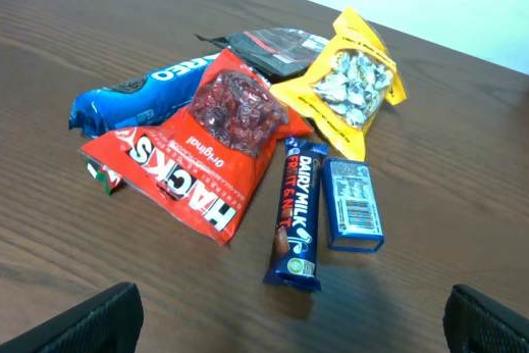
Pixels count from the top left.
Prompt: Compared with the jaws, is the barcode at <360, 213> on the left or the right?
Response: Right

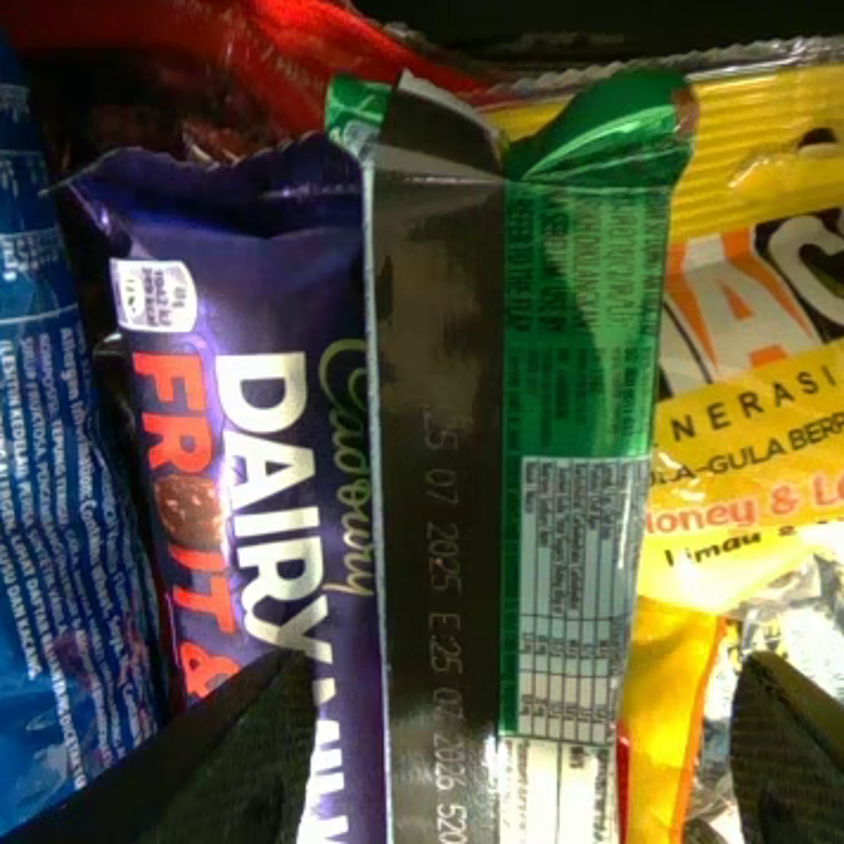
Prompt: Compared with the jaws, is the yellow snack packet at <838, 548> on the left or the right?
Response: Right

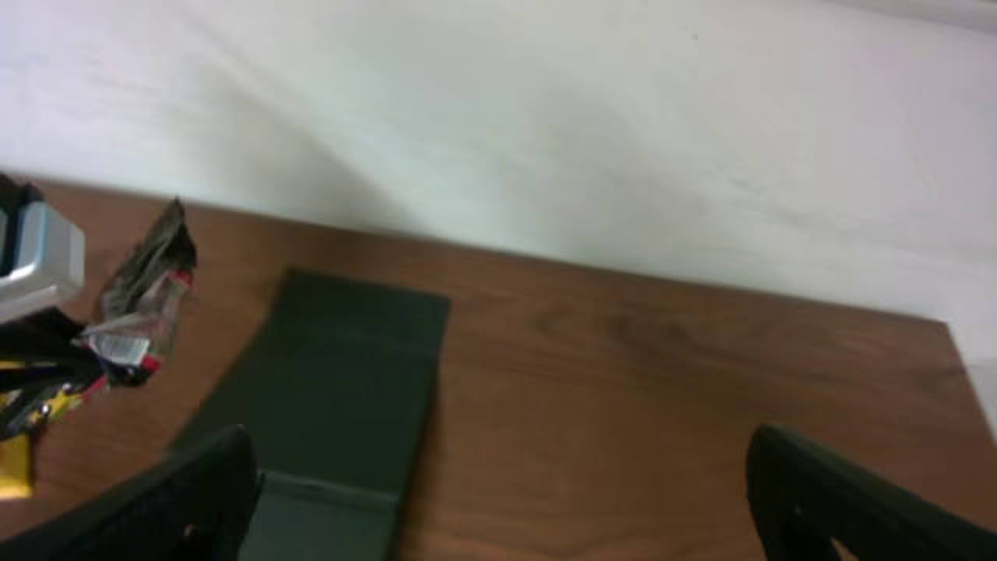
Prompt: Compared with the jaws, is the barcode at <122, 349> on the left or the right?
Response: Left

